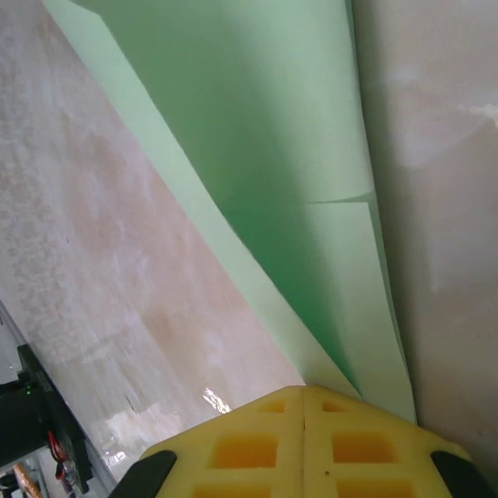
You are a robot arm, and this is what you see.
**In your own frame, how far and which ways do you need to move to touch the green paper at pixel x=236, y=92 in cm?**
left: 1.5, up: 6.6 and forward: 2.4

